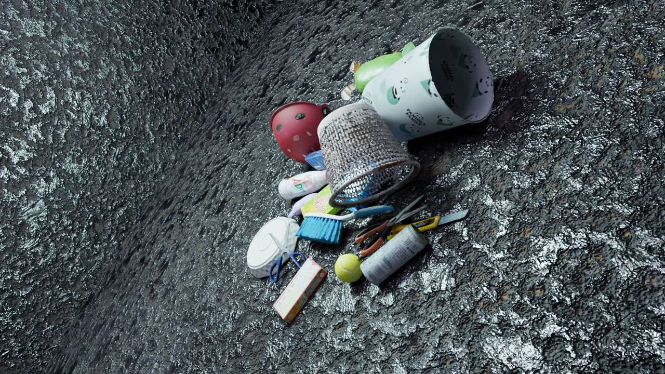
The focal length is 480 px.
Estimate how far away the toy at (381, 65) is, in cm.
137.6
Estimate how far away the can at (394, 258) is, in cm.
101.1
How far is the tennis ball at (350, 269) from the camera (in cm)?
108.4
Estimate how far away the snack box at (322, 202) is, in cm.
134.1
